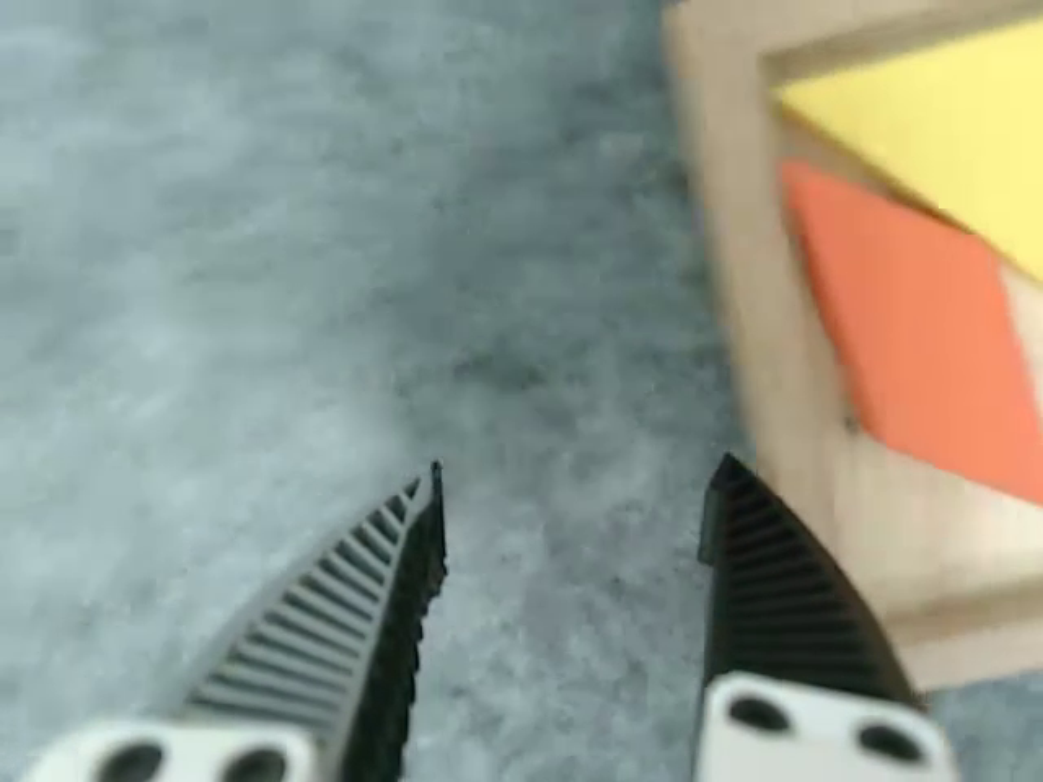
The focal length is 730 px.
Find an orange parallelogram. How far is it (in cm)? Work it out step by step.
Position in the image: (906, 285)
Endpoints: (840, 353), (1007, 308)
Size in the image = √((1007 − 840)² + (353 − 308)²) = 173 px
Physical size ≈ 2.6 cm
Depth = focal length × physical size / size in the image = 730 × 2.6 / 173 = 11.0 cm
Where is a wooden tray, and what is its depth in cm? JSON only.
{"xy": [939, 549], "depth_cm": 13.4}
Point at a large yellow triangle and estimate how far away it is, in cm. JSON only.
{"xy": [942, 118], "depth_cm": 10.6}
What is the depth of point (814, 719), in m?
0.074
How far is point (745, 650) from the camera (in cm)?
8.6
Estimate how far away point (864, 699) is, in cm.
7.8
